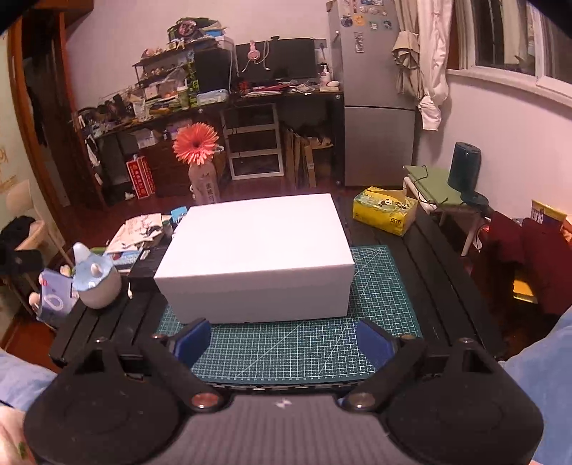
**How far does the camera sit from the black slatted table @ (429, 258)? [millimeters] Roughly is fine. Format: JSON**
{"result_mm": 502}

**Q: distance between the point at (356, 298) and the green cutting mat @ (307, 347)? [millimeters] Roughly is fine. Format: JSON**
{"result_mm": 126}

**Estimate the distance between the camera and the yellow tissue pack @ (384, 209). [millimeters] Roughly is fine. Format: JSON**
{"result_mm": 559}

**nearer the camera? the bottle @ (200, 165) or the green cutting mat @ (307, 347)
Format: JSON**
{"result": "green cutting mat"}

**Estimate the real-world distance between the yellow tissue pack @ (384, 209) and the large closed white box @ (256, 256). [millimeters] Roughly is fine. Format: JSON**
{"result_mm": 340}

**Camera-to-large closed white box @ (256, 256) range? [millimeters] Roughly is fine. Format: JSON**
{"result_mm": 374}

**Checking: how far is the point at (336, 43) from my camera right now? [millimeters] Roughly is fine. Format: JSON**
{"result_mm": 1309}

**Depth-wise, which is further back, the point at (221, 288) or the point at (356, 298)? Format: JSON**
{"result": "point at (356, 298)"}

